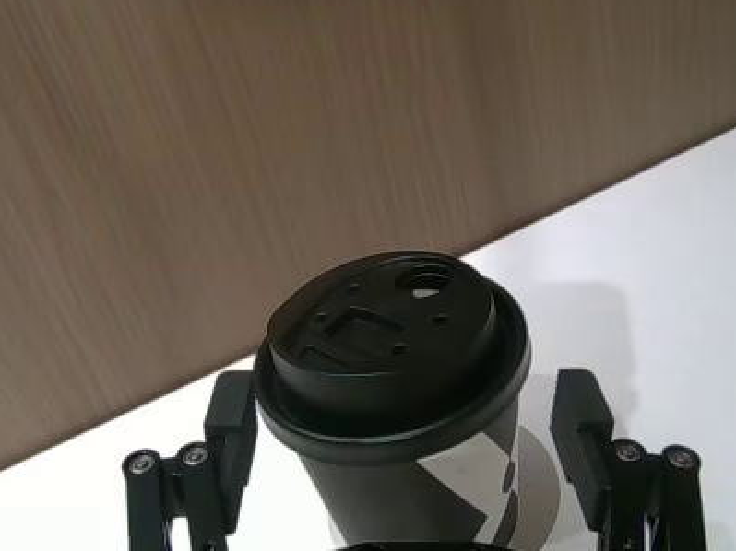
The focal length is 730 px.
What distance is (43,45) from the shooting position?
305 mm

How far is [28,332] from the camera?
355 millimetres

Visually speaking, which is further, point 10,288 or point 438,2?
point 438,2

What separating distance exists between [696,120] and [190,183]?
34.8 cm

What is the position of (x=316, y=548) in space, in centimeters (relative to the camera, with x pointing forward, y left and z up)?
(29.5, 2.1, -10.9)

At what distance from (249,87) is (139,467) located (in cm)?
23.5

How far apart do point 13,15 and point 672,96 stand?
1.289 feet

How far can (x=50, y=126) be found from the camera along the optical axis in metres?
0.32

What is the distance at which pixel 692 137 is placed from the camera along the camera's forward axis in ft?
1.64

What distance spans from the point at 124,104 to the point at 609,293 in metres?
0.24

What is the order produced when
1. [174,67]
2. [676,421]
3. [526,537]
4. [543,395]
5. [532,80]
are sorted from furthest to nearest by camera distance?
[532,80]
[174,67]
[543,395]
[676,421]
[526,537]

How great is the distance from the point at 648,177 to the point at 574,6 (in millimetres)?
115

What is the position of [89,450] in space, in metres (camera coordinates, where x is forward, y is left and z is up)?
(0.370, 0.140, -0.088)

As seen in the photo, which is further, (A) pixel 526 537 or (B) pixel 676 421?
(B) pixel 676 421

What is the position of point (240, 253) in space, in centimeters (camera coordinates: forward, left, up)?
(38.5, 6.7, 1.2)

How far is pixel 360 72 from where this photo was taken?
37.2 cm

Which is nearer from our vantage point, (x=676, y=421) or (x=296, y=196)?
(x=676, y=421)

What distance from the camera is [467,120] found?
1.353 ft

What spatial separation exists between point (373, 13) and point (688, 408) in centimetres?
23.5

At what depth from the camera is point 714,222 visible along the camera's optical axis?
38.3 cm

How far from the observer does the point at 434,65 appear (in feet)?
1.27

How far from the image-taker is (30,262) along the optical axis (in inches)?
13.44

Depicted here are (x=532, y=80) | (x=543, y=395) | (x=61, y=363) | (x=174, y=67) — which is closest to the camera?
(x=543, y=395)
